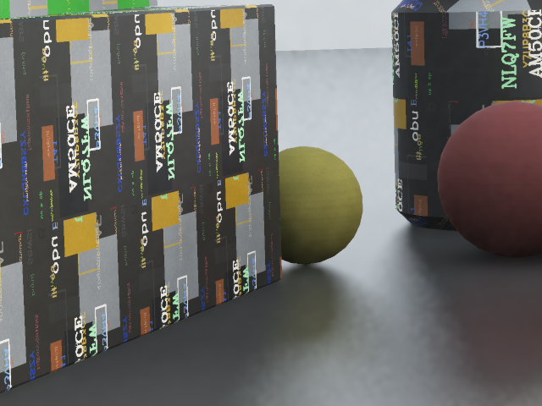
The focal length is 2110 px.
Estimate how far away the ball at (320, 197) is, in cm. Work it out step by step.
Actual size ≈ 4.0 cm
Edge pixels: (319, 148), (322, 261)
Apparent size = √((322 - 319)² + (261 - 148)²) = 113 px
Distance = focal length · actual size / apparent size = 2110 · 4.0 / 113 = 74.7 cm
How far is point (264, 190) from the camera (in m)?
0.711
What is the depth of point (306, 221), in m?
0.745
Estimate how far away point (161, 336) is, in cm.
62.0
